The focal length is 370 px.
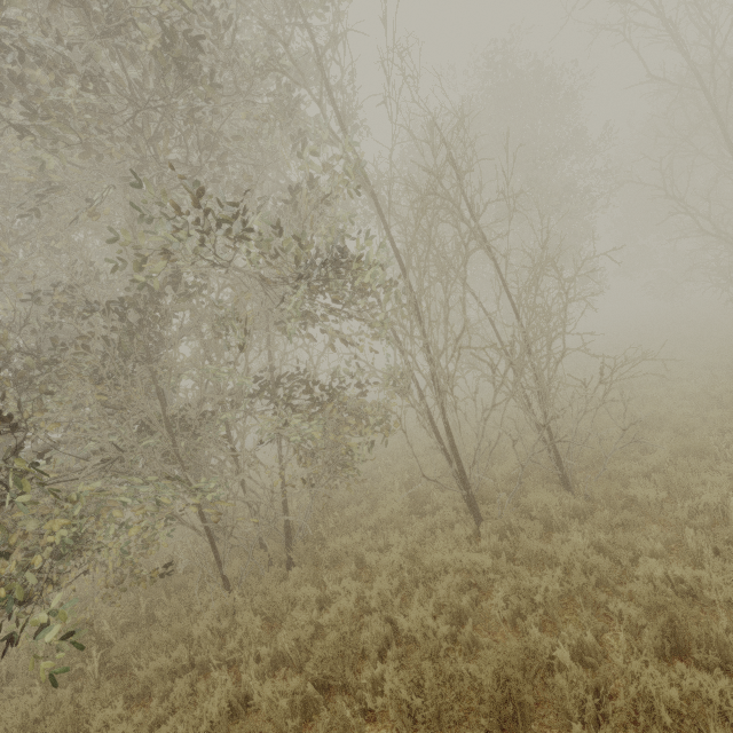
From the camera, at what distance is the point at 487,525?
6.56 m

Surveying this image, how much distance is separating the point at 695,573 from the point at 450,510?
400 centimetres

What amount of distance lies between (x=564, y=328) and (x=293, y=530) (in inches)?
282

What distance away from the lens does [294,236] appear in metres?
5.39

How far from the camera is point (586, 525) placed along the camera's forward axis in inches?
229

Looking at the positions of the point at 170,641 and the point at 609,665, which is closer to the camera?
the point at 609,665

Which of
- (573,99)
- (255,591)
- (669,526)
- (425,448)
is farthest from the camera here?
(573,99)

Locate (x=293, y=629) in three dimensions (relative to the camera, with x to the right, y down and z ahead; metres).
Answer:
(-1.02, 3.67, 5.12)

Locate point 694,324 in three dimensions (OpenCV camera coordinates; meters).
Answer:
(18.23, -2.32, 20.36)

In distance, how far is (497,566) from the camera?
18.1 feet

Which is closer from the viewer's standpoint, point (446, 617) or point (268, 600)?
point (446, 617)

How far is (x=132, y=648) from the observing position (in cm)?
594

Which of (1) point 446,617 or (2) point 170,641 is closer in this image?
(1) point 446,617

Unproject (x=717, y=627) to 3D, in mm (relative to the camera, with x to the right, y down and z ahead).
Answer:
(3668, 2723, 3830)

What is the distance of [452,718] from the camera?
141 inches

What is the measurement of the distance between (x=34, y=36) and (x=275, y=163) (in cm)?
420

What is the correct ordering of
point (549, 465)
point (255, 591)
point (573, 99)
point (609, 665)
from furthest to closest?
point (573, 99) → point (549, 465) → point (255, 591) → point (609, 665)

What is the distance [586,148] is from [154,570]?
23026mm

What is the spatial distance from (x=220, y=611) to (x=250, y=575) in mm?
1121

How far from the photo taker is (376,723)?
4.02m

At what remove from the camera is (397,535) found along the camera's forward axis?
6914 mm

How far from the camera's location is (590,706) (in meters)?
3.30
